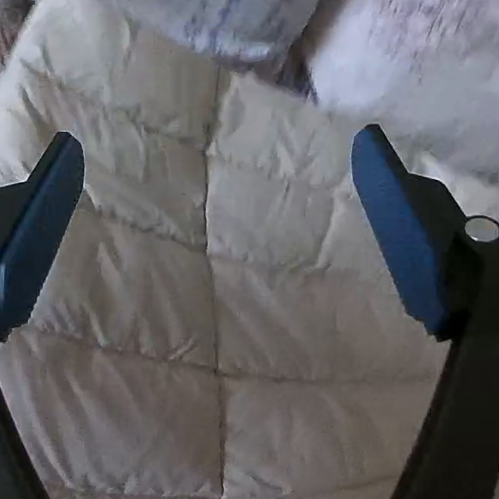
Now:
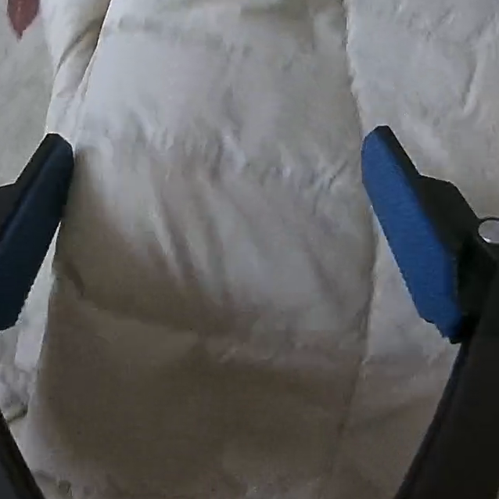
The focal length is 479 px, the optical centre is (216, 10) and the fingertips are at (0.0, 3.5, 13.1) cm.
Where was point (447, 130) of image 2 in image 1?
[296, 286]
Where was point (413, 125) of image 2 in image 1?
[260, 288]
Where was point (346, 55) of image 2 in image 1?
[204, 216]
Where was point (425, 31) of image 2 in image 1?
[285, 181]
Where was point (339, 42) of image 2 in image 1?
[200, 201]
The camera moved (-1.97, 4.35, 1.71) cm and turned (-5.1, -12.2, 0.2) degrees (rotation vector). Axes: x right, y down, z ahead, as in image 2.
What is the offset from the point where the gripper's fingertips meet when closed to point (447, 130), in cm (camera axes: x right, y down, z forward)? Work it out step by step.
Same point in image 1: (296, 286)
Lens distortion: too large to triangulate
Depth ≈ 16.7 cm
Right of the camera ≈ 9.0 cm
Down from the camera ≈ 4.7 cm
From the fingertips = (right, down, depth) - fingertips = (9.0, 4.7, 16.7) - (0.0, 3.5, 13.1) = (9.0, 1.2, 3.6) cm
Between the fingers? no
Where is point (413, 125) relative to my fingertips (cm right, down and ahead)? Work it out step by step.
Same point in image 1: (260, 288)
Lens distortion: too large to triangulate
Depth ≈ 16.1 cm
Right of the camera ≈ 7.2 cm
Down from the camera ≈ 4.2 cm
From the fingertips = (right, down, depth) - fingertips = (7.2, 4.2, 16.1) - (0.0, 3.5, 13.1) = (7.2, 0.7, 3.0) cm
Between the fingers? no
